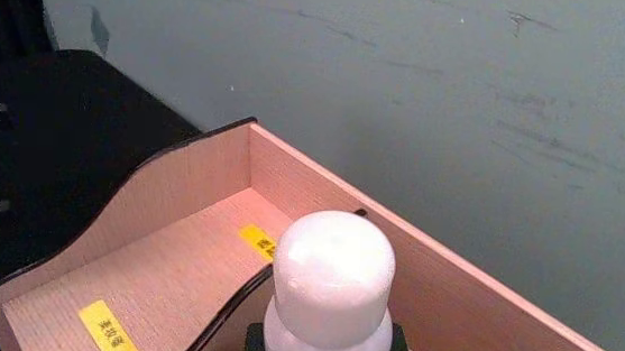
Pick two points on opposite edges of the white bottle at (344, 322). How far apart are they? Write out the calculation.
True size ≈ 4.0 cm
Edge pixels: (265, 320), (391, 324)
Apparent size = √((391 - 265)² + (324 - 320)²) = 126 px
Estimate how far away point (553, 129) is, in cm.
24.8
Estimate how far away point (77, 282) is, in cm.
25.5
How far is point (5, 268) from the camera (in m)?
0.36
